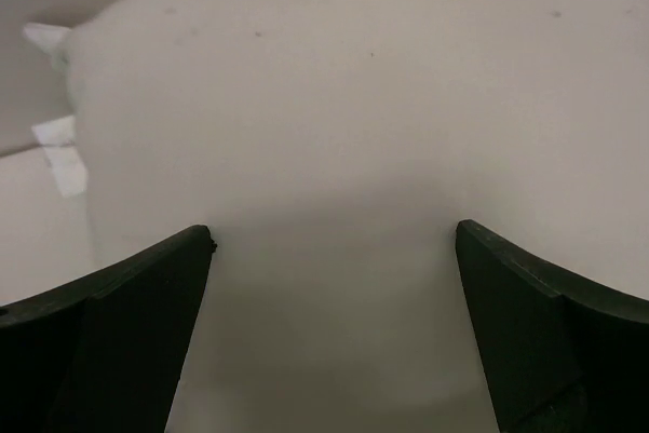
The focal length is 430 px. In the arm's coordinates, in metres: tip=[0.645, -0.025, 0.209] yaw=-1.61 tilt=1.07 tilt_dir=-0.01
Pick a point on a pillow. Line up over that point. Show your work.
Pillow: pixel (329, 124)
Going straight down, the gripper lands at: (336, 232)
Offset right in the image ≈ -0.003 m
Offset up in the image ≈ 0.042 m
Image right, in the arm's axes = (cos(yaw), sin(yaw)) = (cos(-1.61), sin(-1.61)) = (-0.039, -0.999)
Image up, in the arm's axes = (-sin(yaw), cos(yaw)) = (0.999, -0.039)
Move = offset right · image right + offset up · image up = -0.003 · (-0.039, -0.999) + 0.042 · (0.999, -0.039) = (0.042, 0.001) m
New position = tip + move = (0.645, -0.025) + (0.042, 0.001) = (0.687, -0.024) m
Length of the move = √(0.042² + 0.001²) = 0.042 m
Lined up before moving (within 0.02 m)? 0.042 ≥ 0.02, so no
